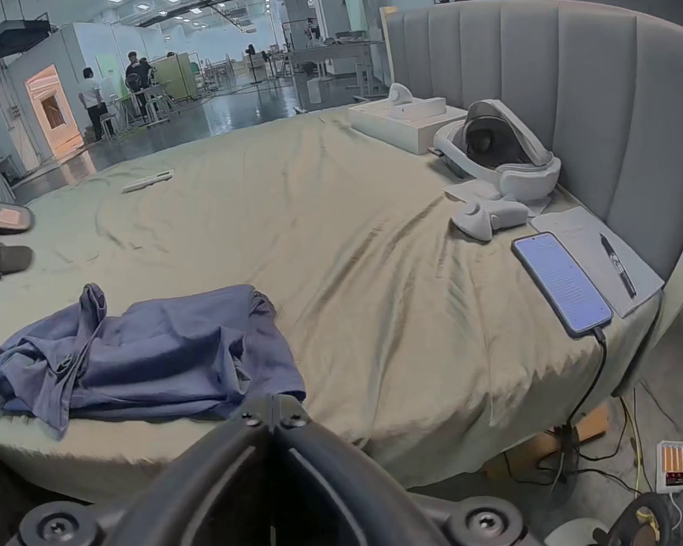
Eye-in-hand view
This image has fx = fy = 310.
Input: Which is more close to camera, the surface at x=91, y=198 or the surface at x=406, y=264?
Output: surface at x=406, y=264
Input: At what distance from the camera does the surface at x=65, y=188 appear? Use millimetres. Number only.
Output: 919
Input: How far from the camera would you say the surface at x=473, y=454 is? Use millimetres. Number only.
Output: 277
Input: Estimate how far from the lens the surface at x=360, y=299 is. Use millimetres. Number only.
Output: 350
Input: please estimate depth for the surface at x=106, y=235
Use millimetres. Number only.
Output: 522
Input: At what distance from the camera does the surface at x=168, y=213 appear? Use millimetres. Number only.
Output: 557
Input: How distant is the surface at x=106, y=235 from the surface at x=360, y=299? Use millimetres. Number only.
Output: 553
